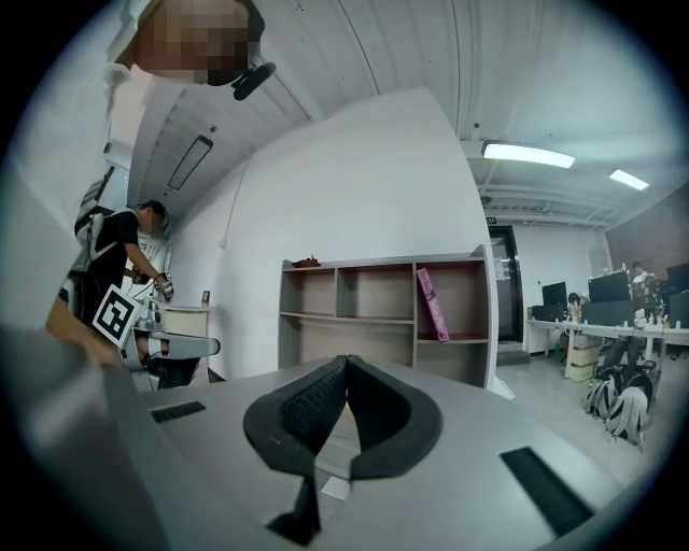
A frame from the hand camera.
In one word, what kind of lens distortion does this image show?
Fisheye

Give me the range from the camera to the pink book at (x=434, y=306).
The pink book at (x=434, y=306) is at a depth of 18.5 in.

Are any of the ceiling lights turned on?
Yes, they are.

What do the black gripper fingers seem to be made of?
Plastic or rubber

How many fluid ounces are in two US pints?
There are 32 US fluid ounces in two US pints.

